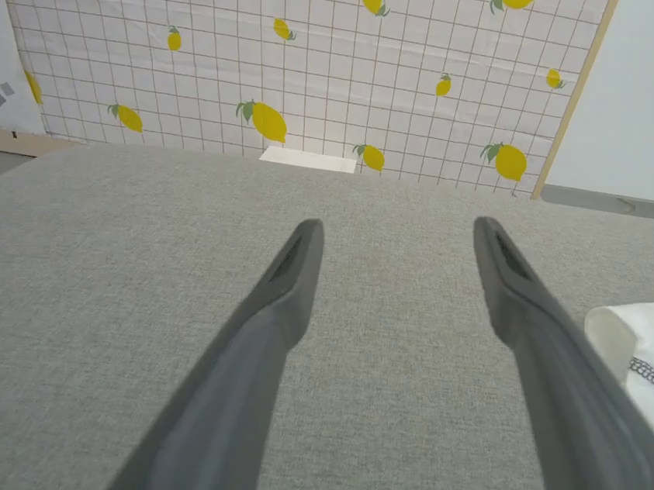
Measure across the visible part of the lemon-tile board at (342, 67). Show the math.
Actual size ≈ 124.9 cm
Endpoints: (28, 67), (582, 67)
Size in pixels = 582 - 28 = 554 px
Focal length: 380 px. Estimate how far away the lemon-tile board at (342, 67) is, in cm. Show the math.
Distance = focal length · actual size / size in pixels = 380 · 124.9 / 554 = 85.7 cm
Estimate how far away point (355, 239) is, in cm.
31.5
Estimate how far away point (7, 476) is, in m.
0.149
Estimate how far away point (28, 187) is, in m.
0.323
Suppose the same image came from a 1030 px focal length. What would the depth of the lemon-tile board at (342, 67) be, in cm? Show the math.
Distance = focal length · actual size / size in pixels = 1030 · 124.9 / 554 = 232.2 cm
